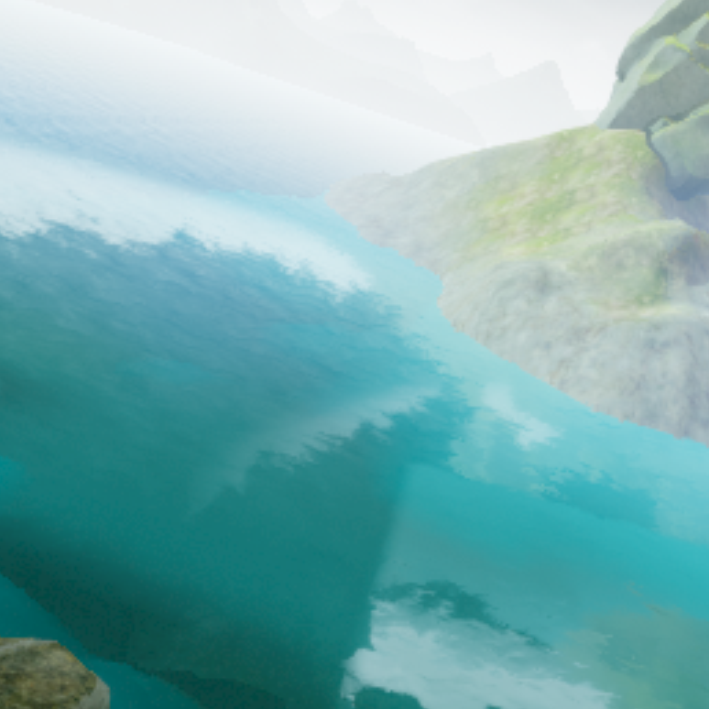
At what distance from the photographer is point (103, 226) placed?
65.3 meters

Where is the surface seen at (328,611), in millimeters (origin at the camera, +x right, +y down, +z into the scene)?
(-866, 9550, 32214)

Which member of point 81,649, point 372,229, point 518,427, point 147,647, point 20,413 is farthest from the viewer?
point 372,229

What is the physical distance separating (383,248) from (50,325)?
2160cm

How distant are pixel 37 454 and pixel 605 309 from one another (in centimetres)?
2626

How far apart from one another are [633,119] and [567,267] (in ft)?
79.0

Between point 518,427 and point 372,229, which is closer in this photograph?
point 518,427

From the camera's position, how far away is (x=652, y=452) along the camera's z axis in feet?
122

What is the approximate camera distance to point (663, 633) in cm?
3011

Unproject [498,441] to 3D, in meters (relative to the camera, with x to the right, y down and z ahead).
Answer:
(6.25, 3.77, 37.00)

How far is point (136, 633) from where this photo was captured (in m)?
29.3

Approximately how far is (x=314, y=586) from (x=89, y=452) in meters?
10.3

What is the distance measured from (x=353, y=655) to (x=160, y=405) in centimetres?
1518

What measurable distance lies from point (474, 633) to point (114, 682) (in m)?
14.1

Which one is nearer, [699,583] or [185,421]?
[699,583]

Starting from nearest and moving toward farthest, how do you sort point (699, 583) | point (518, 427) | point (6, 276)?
point (699, 583)
point (518, 427)
point (6, 276)

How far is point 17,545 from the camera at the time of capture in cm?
2811

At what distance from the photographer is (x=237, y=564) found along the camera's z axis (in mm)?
33351

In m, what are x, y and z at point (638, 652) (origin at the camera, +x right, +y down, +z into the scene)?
(10.36, 10.93, 29.82)

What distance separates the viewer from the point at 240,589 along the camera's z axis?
107 ft

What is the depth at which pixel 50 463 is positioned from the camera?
33449 millimetres

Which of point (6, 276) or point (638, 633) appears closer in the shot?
point (638, 633)

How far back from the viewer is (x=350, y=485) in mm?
36306
